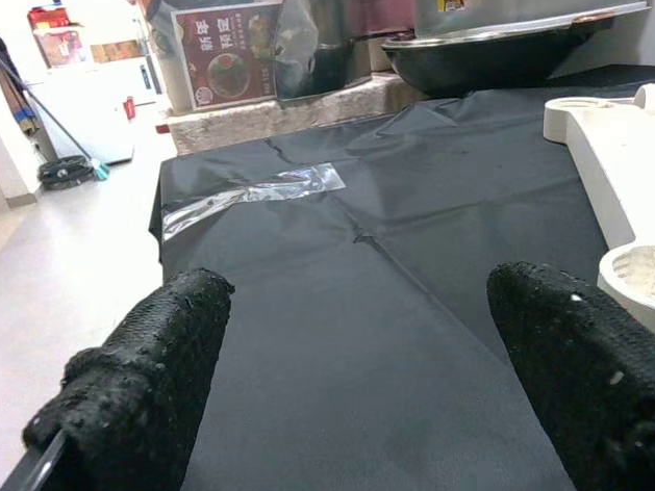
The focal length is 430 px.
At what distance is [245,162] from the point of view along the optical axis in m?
0.511

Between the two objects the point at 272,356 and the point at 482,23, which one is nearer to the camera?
the point at 272,356

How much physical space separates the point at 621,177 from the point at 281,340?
250 millimetres

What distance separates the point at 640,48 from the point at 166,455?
95.1 centimetres

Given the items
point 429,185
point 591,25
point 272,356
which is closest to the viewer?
point 272,356

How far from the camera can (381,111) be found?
1.020 metres

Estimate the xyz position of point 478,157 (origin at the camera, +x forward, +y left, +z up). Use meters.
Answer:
(0.415, -0.148, 0.086)

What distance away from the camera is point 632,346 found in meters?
0.062

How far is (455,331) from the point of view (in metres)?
0.208

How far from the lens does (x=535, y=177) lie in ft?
1.165

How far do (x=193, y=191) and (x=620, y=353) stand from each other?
0.426 meters

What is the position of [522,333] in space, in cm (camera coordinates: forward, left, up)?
(8.6, -4.0, -1.8)

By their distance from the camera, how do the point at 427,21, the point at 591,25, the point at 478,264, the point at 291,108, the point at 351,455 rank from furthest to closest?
the point at 291,108 > the point at 427,21 > the point at 591,25 > the point at 478,264 > the point at 351,455

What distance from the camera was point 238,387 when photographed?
0.195m

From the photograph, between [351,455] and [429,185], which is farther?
[429,185]

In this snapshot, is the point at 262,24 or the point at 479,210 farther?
the point at 262,24

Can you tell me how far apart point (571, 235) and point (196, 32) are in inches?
33.35

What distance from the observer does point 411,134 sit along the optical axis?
51.2 cm

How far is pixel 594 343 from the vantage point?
0.213 feet

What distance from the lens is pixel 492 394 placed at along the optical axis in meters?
0.173

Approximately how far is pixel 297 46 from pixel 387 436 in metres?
0.913

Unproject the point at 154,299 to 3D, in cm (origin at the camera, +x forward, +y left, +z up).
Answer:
(7.8, 3.1, -1.0)
